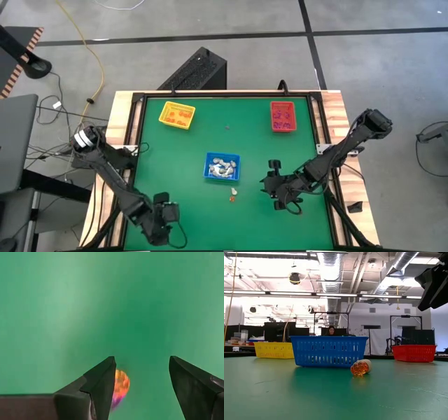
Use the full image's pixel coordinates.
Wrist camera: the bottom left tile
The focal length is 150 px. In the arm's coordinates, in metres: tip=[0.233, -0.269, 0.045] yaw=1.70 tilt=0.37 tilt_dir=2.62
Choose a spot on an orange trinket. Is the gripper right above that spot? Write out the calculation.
Orange trinket: at (121, 385)
Where the gripper would land: (130, 354)
Gap right in the picture: about -0.010 m
Gap up in the picture: about -0.029 m
Picture right, in the arm's axes = (cos(yaw), sin(yaw)) = (cos(1.70), sin(1.70)) = (-0.129, 0.992)
Picture up, in the arm's axes = (-sin(yaw), cos(yaw)) = (-0.992, -0.129)
Move = gap right * picture right + gap up * picture up = -0.010 * (-0.129, 0.992) + (-0.029) * (-0.992, -0.129) = (0.030, -0.006) m
Target = tip + move = (0.233, -0.269) + (0.030, -0.006) = (0.263, -0.275) m
Length of the move = sqrt(0.030^2 + (-0.006)^2) = 0.031 m
Lined up (within 0.02 m)? 0.031 >= 0.02, so no
